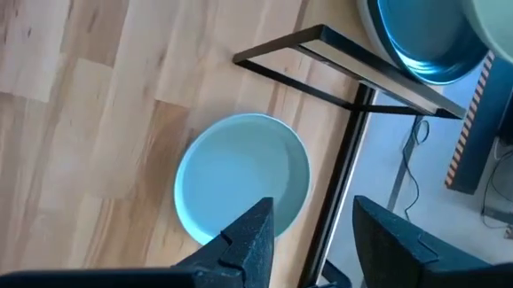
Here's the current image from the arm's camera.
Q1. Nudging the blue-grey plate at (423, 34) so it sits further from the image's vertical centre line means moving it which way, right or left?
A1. right

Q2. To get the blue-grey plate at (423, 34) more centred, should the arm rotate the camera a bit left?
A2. no

